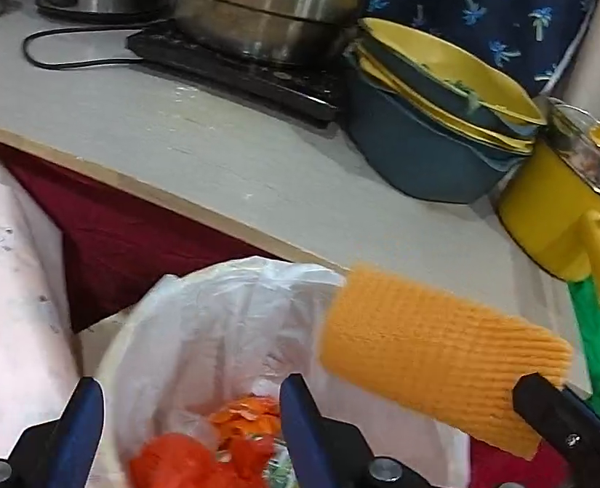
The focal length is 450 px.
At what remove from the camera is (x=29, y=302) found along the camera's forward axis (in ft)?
0.873

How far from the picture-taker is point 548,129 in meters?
0.460

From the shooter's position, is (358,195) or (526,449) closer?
(526,449)

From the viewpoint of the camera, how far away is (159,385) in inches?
13.63

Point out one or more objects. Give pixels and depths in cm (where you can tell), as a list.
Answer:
- grey counter (115, 116): 42.1 cm
- white liner (224, 297): 34.3 cm
- orange bag (198, 486): 18.8 cm
- orange foam net sleeve (442, 359)

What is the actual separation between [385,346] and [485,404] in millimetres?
57

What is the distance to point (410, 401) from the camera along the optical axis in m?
0.202

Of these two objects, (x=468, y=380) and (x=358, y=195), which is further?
(x=358, y=195)

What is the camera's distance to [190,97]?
0.496 m

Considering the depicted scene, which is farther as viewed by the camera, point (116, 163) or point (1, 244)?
point (116, 163)

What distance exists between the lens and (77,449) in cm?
8.1

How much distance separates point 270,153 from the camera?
45.2 cm

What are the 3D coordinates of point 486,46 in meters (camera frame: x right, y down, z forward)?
(0.330, -0.323, 0.656)

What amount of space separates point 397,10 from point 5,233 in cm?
78.5

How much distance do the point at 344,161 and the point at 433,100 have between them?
0.434ft

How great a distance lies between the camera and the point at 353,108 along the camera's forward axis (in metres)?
0.508

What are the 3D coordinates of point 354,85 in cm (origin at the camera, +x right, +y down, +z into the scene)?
(6.9, -18.0, 49.2)

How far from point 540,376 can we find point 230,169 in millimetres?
320
